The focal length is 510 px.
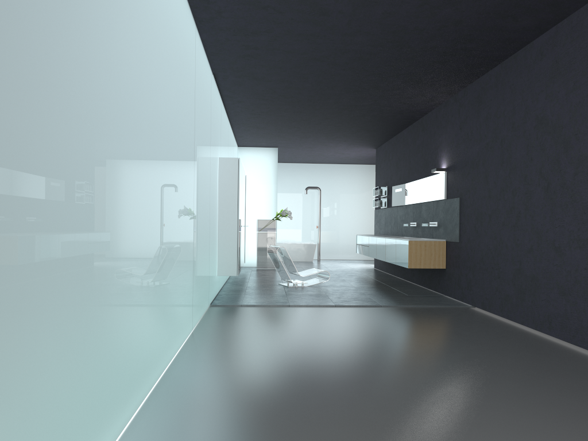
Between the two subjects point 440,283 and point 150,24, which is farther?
point 440,283

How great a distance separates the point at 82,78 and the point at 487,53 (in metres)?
6.33

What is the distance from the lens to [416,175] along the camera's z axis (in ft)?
38.7

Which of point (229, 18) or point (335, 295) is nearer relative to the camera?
point (229, 18)

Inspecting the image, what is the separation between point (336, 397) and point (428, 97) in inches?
286

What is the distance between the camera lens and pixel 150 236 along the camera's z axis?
13.0 feet

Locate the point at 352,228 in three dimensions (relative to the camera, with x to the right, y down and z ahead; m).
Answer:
(2.32, -0.11, 20.05)

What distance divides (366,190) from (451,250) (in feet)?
35.1

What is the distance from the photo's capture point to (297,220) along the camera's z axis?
19933 mm

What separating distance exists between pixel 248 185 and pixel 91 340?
39.5 feet

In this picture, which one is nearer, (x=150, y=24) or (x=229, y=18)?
(x=150, y=24)

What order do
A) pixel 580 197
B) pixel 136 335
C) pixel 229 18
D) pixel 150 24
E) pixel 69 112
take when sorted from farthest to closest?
pixel 229 18, pixel 580 197, pixel 150 24, pixel 136 335, pixel 69 112

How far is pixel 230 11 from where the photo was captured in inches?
233

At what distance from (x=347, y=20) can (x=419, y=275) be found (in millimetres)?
6781

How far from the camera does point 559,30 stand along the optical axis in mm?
6117

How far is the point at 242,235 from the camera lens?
35.6ft

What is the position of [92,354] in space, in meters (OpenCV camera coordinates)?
(-1.04, 0.63, 2.64)

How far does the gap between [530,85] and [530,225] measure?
1.87 m

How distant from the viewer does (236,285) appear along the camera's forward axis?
36.2 ft

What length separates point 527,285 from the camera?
6775 mm

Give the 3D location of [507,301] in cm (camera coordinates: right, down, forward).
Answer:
(307, 100, 731)

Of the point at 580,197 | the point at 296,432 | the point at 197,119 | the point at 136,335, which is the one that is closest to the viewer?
the point at 296,432

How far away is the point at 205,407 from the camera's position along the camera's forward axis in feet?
12.1
